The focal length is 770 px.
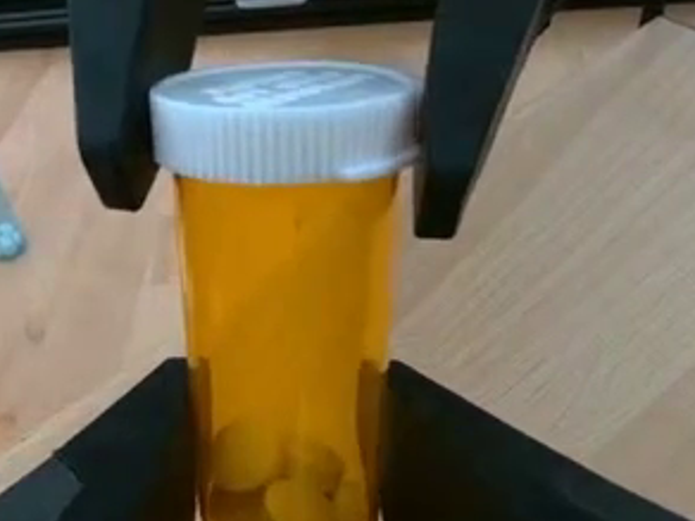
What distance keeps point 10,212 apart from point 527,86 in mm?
311

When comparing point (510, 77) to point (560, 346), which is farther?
point (560, 346)

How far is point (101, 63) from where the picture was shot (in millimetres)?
71

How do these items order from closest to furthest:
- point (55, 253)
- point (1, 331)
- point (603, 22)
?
point (1, 331)
point (55, 253)
point (603, 22)

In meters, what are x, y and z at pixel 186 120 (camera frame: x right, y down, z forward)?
(-0.015, -0.013, 0.072)

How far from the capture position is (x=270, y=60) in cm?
52.3

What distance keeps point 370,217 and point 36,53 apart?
549mm

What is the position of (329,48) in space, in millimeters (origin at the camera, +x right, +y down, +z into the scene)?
(-14, -143, 527)

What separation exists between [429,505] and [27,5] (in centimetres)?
60.1

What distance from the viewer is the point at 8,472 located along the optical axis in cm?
17.1

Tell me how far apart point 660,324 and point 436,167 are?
5.56 inches

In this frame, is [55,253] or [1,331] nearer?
[1,331]

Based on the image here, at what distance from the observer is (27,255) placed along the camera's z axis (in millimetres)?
415

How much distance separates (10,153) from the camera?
0.476 m

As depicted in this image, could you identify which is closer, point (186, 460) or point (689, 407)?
point (186, 460)

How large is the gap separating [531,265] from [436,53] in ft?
0.469

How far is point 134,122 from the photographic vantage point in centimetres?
7.3

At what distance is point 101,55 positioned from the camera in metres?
0.071

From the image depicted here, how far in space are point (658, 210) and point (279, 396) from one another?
0.161 metres

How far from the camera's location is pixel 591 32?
1.714ft

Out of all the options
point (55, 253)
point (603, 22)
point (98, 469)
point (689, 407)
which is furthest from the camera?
point (603, 22)

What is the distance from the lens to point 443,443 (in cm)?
8.2

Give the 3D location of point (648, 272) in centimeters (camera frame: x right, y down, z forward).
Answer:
(7.2, 0.3, 20.4)
